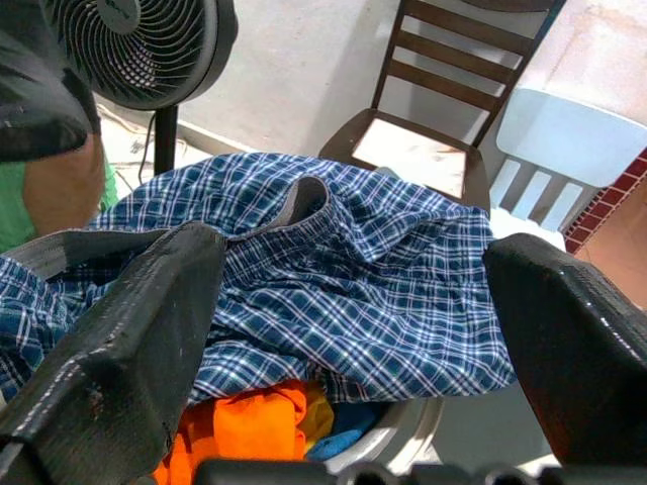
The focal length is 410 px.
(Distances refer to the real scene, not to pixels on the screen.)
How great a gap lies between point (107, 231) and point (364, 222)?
8.74 inches

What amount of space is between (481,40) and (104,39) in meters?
0.903

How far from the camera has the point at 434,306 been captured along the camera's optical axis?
407mm

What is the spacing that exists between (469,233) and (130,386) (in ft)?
1.385

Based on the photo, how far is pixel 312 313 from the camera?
0.330m

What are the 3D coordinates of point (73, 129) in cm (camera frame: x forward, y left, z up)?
(61.9, 37.1, 16.1)

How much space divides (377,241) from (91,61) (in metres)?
0.514

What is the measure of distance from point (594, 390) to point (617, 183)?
1.342 m

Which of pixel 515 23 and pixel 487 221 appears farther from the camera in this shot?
pixel 515 23

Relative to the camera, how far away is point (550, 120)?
3.633 ft

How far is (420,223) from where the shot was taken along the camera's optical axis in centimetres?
39.3

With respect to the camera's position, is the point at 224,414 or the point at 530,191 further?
the point at 530,191

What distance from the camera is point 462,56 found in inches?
43.20

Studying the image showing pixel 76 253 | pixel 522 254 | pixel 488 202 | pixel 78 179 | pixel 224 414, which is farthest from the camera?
pixel 488 202

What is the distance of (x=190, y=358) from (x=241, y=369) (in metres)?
0.202

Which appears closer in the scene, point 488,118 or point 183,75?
point 183,75

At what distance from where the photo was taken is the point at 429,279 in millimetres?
422

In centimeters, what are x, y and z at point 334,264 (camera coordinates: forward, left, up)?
(37.5, -1.1, -2.4)

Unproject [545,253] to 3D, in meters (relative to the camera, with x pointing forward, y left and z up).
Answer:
(0.082, -0.045, -0.003)

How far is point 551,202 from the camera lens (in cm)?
120.8

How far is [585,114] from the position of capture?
3.516 ft

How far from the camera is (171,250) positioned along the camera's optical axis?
0.079 meters

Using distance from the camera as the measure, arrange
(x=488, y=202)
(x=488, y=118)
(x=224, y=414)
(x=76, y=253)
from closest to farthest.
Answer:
(x=224, y=414) → (x=76, y=253) → (x=488, y=202) → (x=488, y=118)
